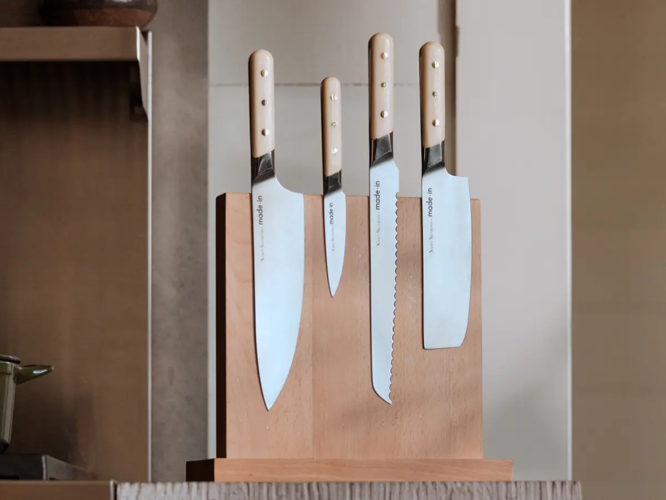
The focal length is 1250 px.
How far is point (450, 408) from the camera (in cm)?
116.1
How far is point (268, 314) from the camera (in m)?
1.147
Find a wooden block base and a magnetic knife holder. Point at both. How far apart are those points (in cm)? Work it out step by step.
Wooden block base: at (349, 469), depth ≈ 112.1 cm
Magnetic knife holder: at (342, 369), depth ≈ 115.0 cm
Gap across the image ≈ 8.7 cm
Depth gap = 115.0 - 112.1 = 2.9 cm
Straight-line distance = √(gap across the image² + depth gap²) = √(8.7² + 2.9²) = 9.2 cm
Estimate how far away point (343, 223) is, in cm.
117.5
